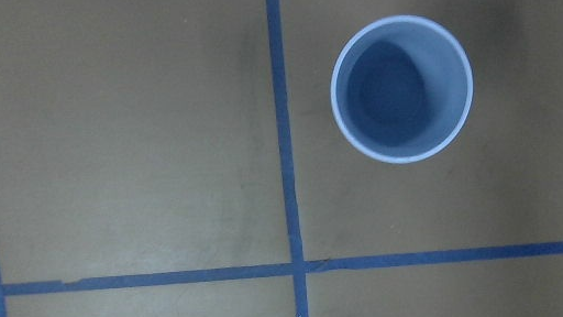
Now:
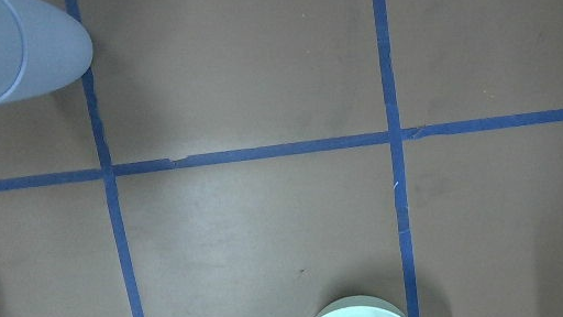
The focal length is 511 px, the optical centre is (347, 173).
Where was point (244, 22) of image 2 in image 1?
[145, 147]
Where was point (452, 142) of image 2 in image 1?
[358, 277]
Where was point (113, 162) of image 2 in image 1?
[3, 281]
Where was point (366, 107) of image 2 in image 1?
[268, 237]
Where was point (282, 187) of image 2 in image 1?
[178, 316]
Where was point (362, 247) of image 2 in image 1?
out of view
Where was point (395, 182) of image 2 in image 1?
[297, 316]
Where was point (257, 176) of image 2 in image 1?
[153, 303]
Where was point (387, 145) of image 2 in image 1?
[290, 277]
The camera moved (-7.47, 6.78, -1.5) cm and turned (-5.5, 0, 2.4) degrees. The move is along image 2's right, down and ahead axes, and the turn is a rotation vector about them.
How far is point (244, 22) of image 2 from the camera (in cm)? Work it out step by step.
Match in image 1: (145, 147)
Lens distortion: small
Without the rotation = (145, 147) rotated by (5.5, 0, -2.4) degrees = (141, 106)
Disparity in x = 141 - 244 = -103 px
Pixels from centre = 141 - 347 = -206 px
Depth = (focal length * move right - pixels from centre * move ahead) / disparity = (511 * (-7.47) - (-206) * (-1.5)) / (-103) = (-3817.17 - 309) / (-103) = -4126.17 / (-103) = 40.1 cm
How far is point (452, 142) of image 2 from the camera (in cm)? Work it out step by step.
Match in image 1: (358, 277)
Lens distortion: small
Without the rotation = (358, 277) rotated by (5.5, 0, -2.4) degrees = (361, 226)
Disparity in x = 361 - 452 = -91 px
Pixels from centre = 361 - 347 = 14 px
Depth = (focal length * move right - pixels from centre * move ahead) / disparity = (511 * (-7.47) - 14 * (-1.5)) / (-91) = (-3817.17 - (-21)) / (-91) = -3796.17 / (-91) = 41.7 cm
